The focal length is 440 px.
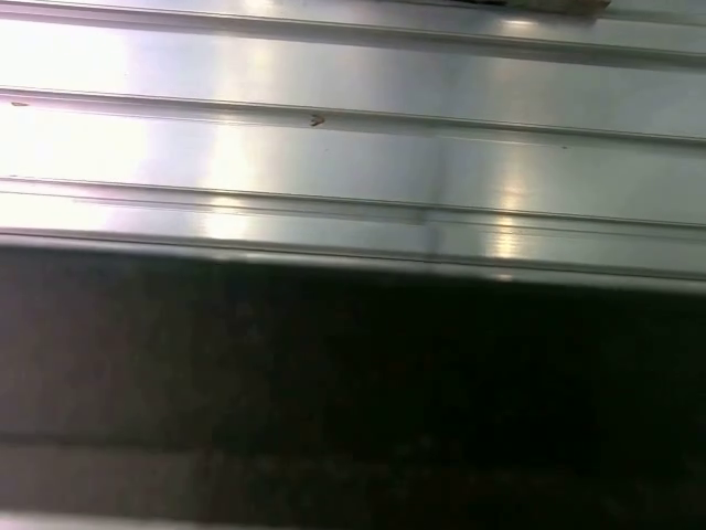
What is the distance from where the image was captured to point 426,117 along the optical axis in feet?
0.65

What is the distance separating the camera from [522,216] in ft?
0.65

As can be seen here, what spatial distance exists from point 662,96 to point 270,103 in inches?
7.07

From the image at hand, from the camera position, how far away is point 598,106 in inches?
7.84

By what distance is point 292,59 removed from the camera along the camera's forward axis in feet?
0.65

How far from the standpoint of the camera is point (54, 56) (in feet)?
0.64

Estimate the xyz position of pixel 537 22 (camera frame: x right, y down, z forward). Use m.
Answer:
(0.086, -0.114, 0.199)

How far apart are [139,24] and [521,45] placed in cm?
17.4

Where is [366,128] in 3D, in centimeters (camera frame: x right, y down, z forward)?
(0.8, -6.5, 20.1)

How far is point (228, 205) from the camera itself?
19.7cm

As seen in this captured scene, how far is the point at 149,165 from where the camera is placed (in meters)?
0.20

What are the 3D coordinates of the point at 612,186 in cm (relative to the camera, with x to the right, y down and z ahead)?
(12.0, -3.8, 19.9)

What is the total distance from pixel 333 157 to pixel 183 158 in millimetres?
68

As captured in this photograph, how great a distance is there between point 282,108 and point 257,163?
2.8 centimetres

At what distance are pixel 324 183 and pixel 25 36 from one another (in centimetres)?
14.9

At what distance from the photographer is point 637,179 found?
0.20 metres

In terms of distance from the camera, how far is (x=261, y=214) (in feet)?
0.65
